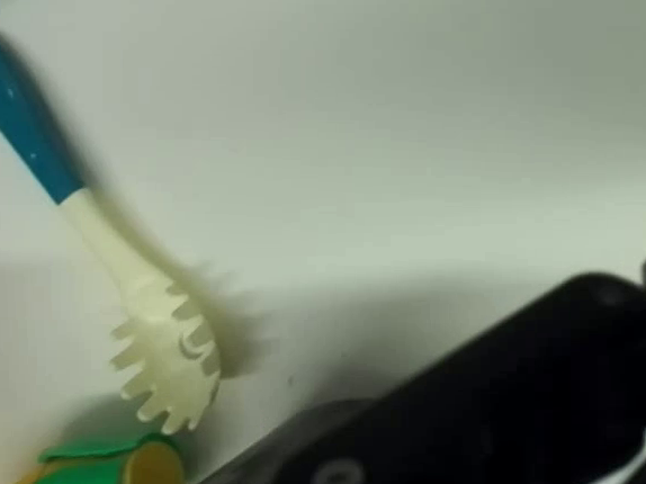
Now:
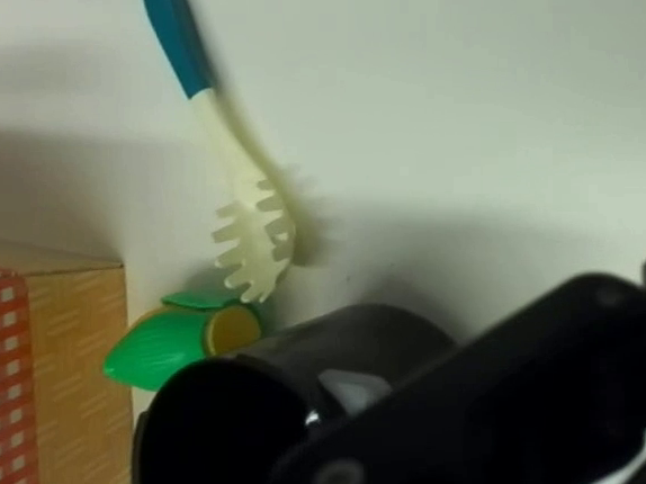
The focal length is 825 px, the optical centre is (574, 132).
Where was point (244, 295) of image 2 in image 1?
[166, 426]
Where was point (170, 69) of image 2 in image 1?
[26, 171]
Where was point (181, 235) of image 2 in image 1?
[54, 372]
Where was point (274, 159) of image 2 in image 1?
[177, 259]
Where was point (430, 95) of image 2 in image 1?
[372, 156]
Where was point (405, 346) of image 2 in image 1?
hidden
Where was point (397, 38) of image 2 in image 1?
[325, 100]
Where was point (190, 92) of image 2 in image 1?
[59, 196]
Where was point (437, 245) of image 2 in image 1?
[399, 322]
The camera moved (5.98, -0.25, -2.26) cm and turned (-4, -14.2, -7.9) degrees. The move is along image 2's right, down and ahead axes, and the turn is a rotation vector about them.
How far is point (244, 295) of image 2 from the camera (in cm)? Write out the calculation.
Match in image 1: (166, 426)
Lens distortion: small
Without the rotation = (166, 426) rotated by (4, 14.2, 7.9) degrees = (374, 301)
Disparity in x = 374 - 244 = 130 px
Pixels from centre = 374 - 574 = -200 px
Depth = (focal length * move right - pixels from centre * move ahead) / disparity = (825 * 5.98 - (-200) * (-2.26)) / 130 = (4933.5 - 452) / 130 = 4481.5 / 130 = 34.5 cm
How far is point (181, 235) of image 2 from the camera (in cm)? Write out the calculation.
Match in image 1: (54, 372)
Lens distortion: small
Without the rotation = (54, 372) rotated by (4, 14.2, 7.9) degrees = (290, 236)
Disparity in x = 290 - 181 = 109 px
Pixels from centre = 290 - 574 = -284 px
Depth = (focal length * move right - pixels from centre * move ahead) / disparity = (825 * 5.98 - (-284) * (-2.26)) / 109 = (4933.5 - 641.84) / 109 = 4291.66 / 109 = 39.4 cm
